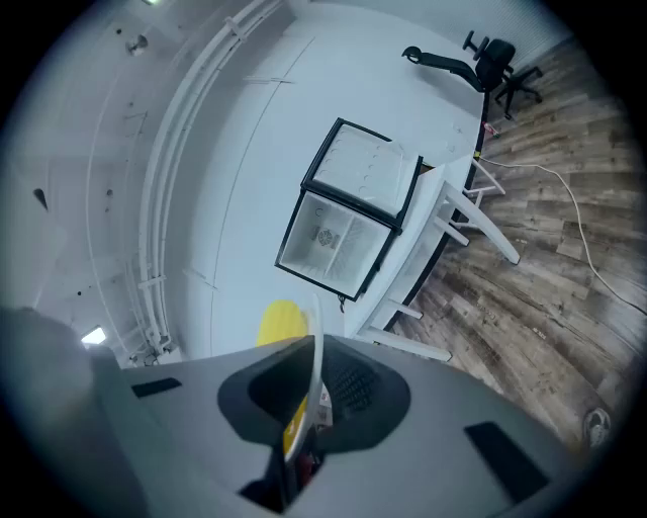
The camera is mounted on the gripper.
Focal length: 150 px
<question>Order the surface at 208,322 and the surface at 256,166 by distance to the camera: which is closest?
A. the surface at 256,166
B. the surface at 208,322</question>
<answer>A.</answer>
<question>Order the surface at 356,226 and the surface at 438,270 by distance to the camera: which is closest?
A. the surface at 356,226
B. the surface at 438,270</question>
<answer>A.</answer>
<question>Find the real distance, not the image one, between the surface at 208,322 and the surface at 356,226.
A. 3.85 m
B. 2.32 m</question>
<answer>B.</answer>
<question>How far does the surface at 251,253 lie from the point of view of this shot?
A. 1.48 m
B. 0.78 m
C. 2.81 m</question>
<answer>A.</answer>
